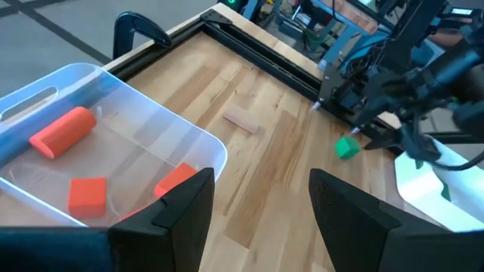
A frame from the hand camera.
Q: Could you tell me the width of the cylinder near column 64, row 132 in cm?
A: 3.2
Q: How far away from the viewer does the cylinder near column 64, row 132 sit in cm?
A: 26.6
Q: Checking: how far is the red block near column 86, row 205 from my camera right now in cm?
A: 23.0
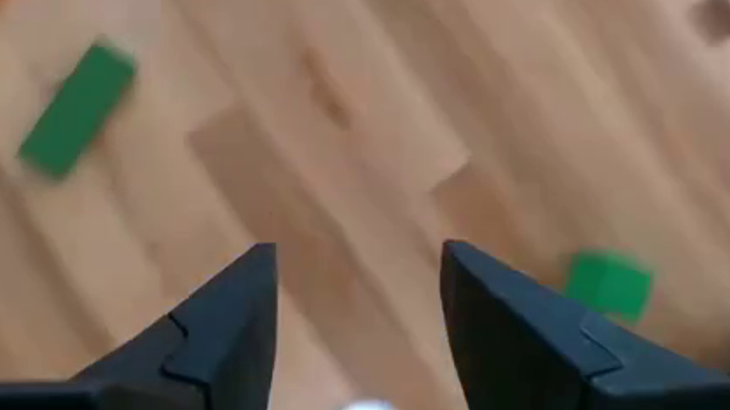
Q: Could you tell me the width of the green block near column 68, row 124 in cm?
A: 2.9
Q: How far away from the viewer does the green block near column 68, row 124 sit in cm?
A: 30.1
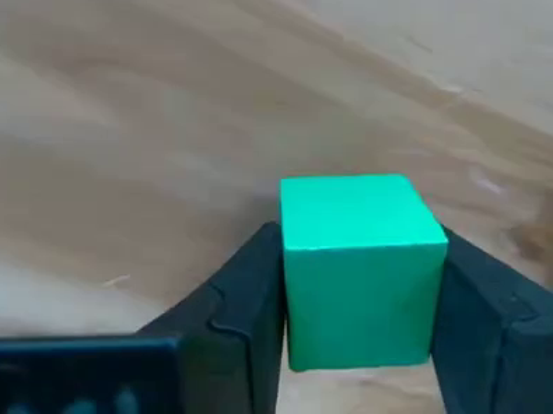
Q: Could you tell me the width of the green cube near column 364, row 239 in cm?
A: 2.9
Q: How far away from the viewer does the green cube near column 364, row 239 sit in cm?
A: 8.4
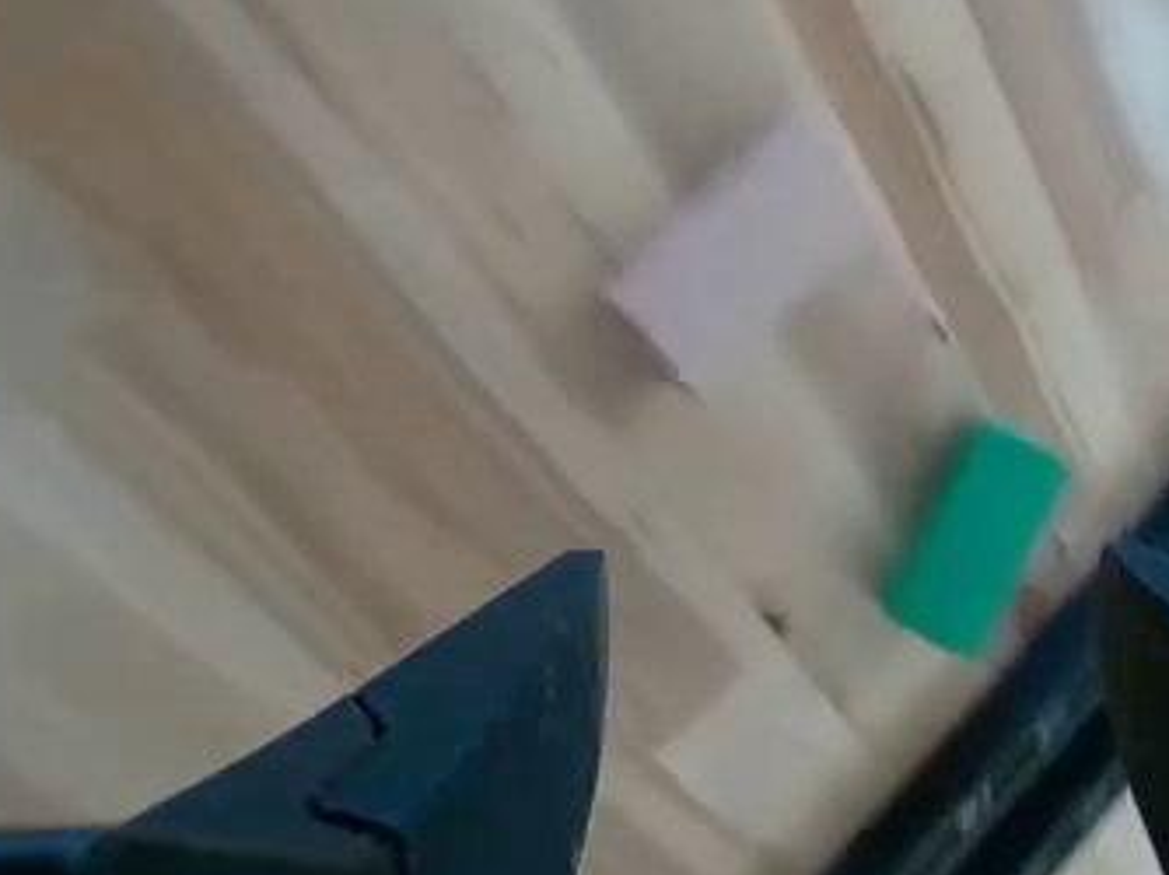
Q: How far away from the viewer does the small pale wooden block near column 771, row 232 sit in cm?
A: 27.4
